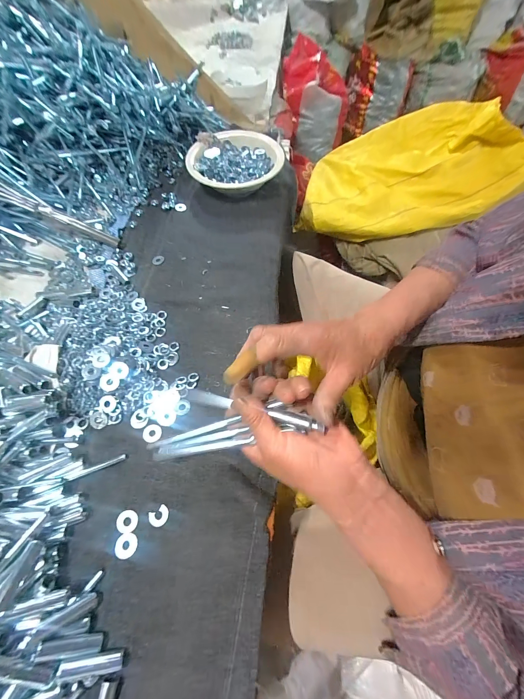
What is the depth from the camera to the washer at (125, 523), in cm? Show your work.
Edge pixels: (127, 510), (127, 533)
Actual size parallel to the image plane ≈ 2.2 cm
Size in pixels = 533 - 510 = 23 px
Focal length ≈ 270 px
Depth = focal length · actual size / size in pixels = 270 · 2.2 / 23 = 25.8 cm
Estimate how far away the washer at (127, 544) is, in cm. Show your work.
Edge pixels: (126, 533), (126, 559)
Actual size parallel to the image plane ≈ 2.5 cm
Size in pixels = 559 - 533 = 26 px
Depth = focal length · actual size / size in pixels = 270 · 2.5 / 26 = 26.0 cm
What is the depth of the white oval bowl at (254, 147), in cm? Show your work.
Edge pixels: (184, 161), (288, 162)
Actual size parallel to the image plane ≈ 19.1 cm
Size in pixels = √((288 - 184)² + (162 - 161)²) = 104 px
Depth = focal length · actual size / size in pixels = 270 · 19.1 / 104 = 49.6 cm
